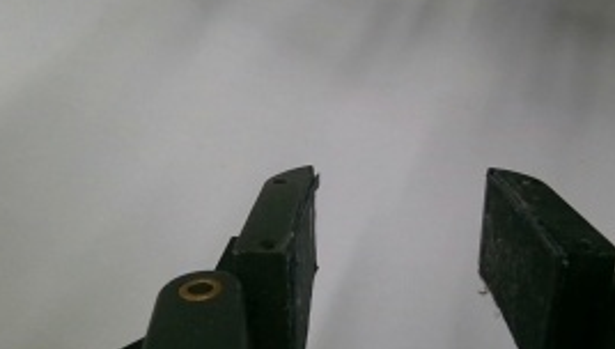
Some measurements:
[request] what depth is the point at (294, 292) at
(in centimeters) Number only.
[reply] 8.0
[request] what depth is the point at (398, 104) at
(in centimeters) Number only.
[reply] 22.4
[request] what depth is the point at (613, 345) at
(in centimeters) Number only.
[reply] 6.8
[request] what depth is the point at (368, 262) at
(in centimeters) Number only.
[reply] 18.2
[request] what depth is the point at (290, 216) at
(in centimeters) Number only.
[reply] 8.7
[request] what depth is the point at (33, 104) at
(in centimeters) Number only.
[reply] 19.7
